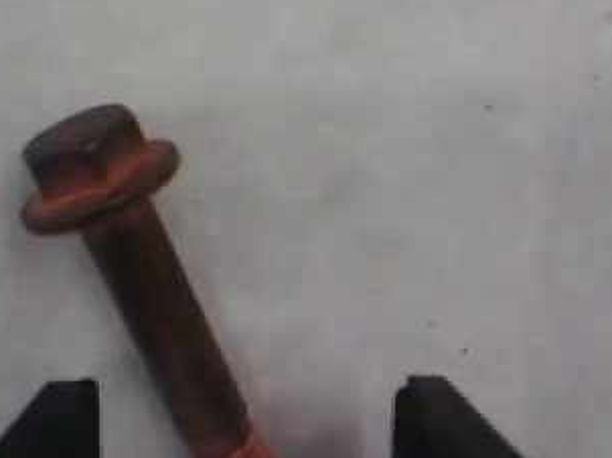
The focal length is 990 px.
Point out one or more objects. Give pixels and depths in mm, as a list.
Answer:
- loose bolt (142, 292): 122 mm

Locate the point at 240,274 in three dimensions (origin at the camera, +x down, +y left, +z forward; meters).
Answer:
(0.006, 0.009, 0.134)

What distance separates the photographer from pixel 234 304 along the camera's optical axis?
0.442 feet

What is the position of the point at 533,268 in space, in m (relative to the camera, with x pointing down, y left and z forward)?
(0.005, -0.032, 0.144)

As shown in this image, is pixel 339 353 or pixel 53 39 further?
pixel 339 353

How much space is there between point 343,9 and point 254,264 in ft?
0.118

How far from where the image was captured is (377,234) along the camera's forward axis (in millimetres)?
137

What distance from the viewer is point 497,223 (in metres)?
0.140

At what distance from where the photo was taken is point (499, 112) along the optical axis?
0.135 meters

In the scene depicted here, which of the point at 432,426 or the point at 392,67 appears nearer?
the point at 432,426

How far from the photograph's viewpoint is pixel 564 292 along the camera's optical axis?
0.146m

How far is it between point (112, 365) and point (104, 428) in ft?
0.039

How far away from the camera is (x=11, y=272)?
127 millimetres

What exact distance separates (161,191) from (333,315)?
3.0 cm

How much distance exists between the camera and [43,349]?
0.429 ft

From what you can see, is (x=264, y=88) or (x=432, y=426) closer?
(x=432, y=426)

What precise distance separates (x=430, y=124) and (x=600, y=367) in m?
0.046

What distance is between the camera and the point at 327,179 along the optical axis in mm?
133
